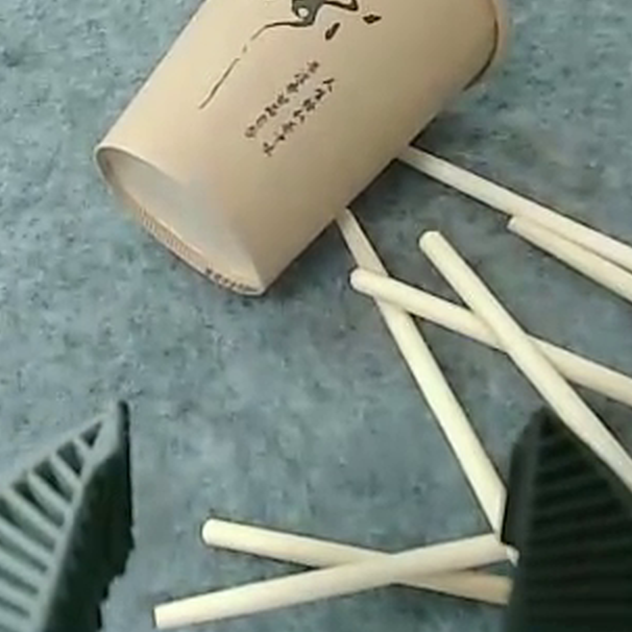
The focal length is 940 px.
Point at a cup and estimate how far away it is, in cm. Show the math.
Location: (307, 71)
Opposite edges: (204, 1), (396, 155)
Span in the image = √((396 − 204)² + (155 − 1)²) = 246 px
Real span ≈ 5.4 cm
Depth = focal length × real span / span in the image = 940 × 5.4 / 246 = 20.6 cm
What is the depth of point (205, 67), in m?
0.193
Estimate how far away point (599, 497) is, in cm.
11.1
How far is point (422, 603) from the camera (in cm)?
18.7
